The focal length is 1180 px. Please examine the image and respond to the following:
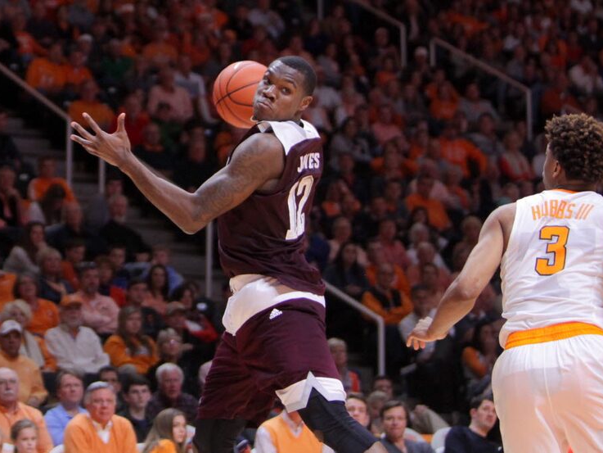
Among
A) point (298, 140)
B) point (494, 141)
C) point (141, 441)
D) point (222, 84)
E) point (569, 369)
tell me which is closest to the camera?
point (569, 369)

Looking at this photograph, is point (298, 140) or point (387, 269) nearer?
point (298, 140)

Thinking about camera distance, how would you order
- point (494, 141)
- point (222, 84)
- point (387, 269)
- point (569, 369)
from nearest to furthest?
point (569, 369) → point (222, 84) → point (387, 269) → point (494, 141)

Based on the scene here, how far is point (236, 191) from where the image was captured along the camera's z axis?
483 centimetres

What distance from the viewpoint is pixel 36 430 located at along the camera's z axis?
8.29m

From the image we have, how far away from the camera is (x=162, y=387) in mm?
9413

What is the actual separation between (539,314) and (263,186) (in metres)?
1.28

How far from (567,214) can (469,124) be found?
11.7 metres

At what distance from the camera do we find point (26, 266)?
1072 centimetres

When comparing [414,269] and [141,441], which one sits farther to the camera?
[414,269]

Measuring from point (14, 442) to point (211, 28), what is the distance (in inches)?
310

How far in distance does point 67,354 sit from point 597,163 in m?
6.29

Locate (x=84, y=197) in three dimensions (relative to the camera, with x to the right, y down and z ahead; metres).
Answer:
(-2.33, -0.32, 12.72)

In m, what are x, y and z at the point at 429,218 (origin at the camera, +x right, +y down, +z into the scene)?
(1.51, -0.10, 13.84)

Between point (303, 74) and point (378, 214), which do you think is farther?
point (378, 214)

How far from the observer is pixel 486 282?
14.9 feet

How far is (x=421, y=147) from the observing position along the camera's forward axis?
48.7ft

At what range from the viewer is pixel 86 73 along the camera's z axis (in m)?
13.3

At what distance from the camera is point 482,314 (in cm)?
1189

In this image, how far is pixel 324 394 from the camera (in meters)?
4.70

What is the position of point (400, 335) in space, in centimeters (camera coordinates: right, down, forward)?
(97, 107, 1157)

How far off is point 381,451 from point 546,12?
15.5 m

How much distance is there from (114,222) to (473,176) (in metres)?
5.33
